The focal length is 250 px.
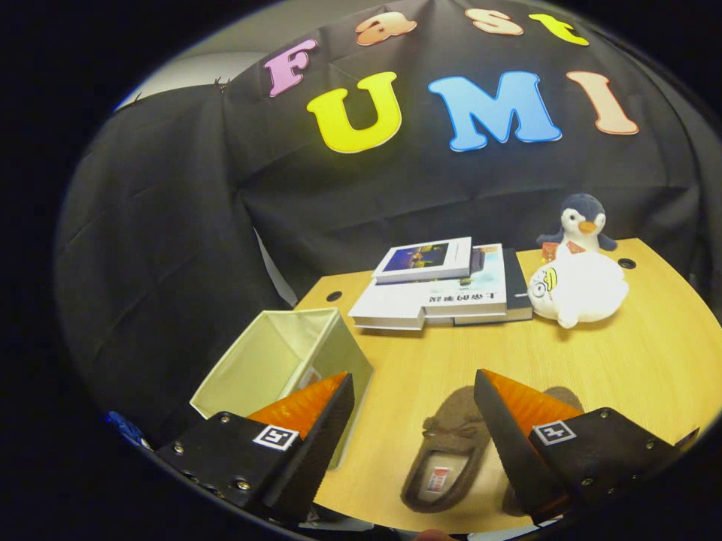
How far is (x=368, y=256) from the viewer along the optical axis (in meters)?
0.93

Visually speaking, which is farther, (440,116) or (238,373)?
(440,116)

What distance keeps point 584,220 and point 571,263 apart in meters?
0.12

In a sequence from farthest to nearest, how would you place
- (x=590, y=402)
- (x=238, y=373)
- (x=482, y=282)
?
(x=482, y=282) → (x=238, y=373) → (x=590, y=402)

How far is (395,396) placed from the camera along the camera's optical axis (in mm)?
363

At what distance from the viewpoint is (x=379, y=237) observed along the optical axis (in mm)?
876

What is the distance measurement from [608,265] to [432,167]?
0.58 m

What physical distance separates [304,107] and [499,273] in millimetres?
925

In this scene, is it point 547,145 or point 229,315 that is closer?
point 547,145

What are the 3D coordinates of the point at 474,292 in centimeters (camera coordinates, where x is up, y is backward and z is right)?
(-4.7, -42.6, 21.2)

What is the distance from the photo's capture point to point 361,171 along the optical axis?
0.78 metres

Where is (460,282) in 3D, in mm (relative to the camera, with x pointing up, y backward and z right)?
(-27, -478, 204)

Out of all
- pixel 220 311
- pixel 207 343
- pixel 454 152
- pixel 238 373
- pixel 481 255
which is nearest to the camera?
pixel 238 373

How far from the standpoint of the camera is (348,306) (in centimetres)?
71.2

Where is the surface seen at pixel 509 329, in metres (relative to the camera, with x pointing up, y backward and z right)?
(-0.126, -0.385, 0.270)

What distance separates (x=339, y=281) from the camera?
897 millimetres

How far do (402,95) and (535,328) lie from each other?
0.82 meters

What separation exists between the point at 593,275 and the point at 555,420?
15.20 inches

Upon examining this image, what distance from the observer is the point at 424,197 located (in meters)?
0.74

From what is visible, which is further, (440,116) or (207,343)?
(207,343)

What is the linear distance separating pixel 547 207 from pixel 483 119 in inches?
14.54

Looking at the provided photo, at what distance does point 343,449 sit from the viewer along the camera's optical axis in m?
0.29

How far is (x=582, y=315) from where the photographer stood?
0.28 m
